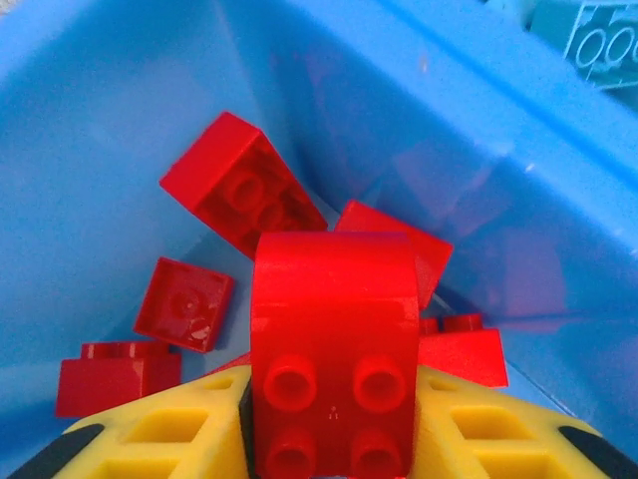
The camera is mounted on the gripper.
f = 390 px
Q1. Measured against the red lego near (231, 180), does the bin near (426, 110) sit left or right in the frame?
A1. right

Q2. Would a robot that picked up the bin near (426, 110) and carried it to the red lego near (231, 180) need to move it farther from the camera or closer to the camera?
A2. farther

